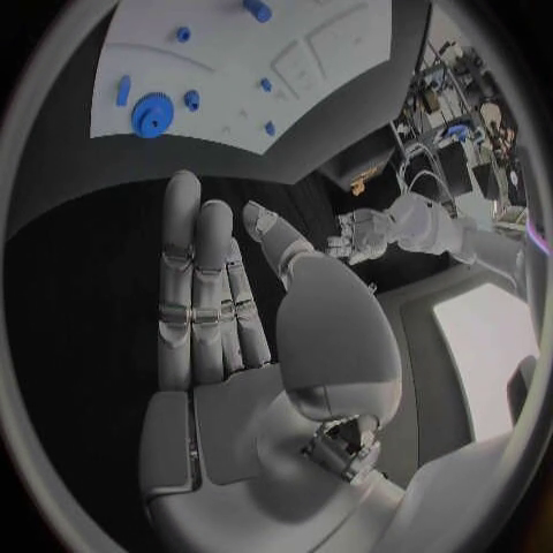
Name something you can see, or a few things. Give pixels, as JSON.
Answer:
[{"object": "gear", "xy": [152, 115]}]

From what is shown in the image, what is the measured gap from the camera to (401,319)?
190.2cm

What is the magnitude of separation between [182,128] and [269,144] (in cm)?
23.6

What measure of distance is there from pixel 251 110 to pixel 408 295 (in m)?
3.029

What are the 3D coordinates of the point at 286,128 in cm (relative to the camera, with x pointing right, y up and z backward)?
(3.5, 29.3, -32.0)

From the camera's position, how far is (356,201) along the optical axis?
2.303m

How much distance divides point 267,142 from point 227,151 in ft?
0.353

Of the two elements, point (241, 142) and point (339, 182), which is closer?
point (241, 142)

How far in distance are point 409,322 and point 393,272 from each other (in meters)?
0.834

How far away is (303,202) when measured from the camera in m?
1.601

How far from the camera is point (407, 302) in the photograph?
1.990 m

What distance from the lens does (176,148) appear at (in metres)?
0.218

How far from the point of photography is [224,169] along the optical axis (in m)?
0.376

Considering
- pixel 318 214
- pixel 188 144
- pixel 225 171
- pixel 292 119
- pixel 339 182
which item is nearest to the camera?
pixel 188 144

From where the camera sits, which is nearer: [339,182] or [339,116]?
[339,116]

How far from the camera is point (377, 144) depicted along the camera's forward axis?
910mm

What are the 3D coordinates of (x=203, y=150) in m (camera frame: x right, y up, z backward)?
(-0.143, 0.210, -0.266)

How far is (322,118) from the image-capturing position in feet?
1.083
